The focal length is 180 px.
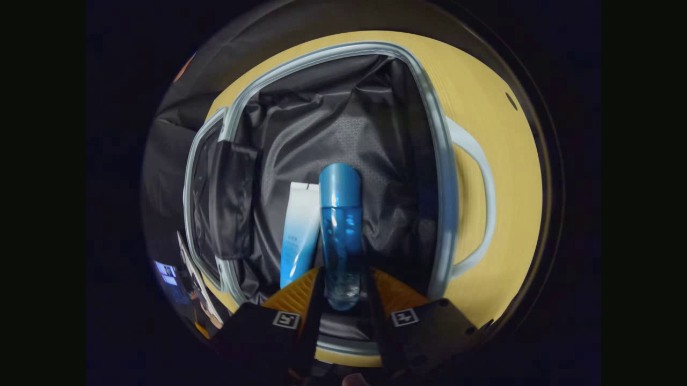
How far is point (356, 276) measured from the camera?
0.455 feet

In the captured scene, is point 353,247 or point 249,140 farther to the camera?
point 249,140

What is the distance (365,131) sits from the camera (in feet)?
0.549

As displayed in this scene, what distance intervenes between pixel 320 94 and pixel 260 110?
9.8cm

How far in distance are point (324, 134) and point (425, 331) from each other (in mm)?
209

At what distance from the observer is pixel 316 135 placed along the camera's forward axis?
0.185 m

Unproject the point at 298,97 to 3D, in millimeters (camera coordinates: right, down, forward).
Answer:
(-57, -174, 191)

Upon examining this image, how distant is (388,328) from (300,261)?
12.6 centimetres

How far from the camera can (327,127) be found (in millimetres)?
180

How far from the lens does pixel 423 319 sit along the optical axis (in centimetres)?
6.1

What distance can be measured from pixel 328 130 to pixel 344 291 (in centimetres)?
18.7

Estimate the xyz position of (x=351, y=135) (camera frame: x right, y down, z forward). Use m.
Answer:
(0.012, -0.089, 0.172)

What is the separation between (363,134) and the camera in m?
0.168

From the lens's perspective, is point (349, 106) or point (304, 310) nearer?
point (304, 310)

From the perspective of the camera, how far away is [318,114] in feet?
0.602

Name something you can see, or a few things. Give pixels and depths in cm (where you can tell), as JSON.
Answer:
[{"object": "blue bottle", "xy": [340, 225], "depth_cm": 13.9}, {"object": "white-and-blue tube", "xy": [298, 230]}, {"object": "handle", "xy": [490, 203]}]

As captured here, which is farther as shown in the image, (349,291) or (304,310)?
(349,291)

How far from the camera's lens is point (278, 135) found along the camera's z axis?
7.99 inches
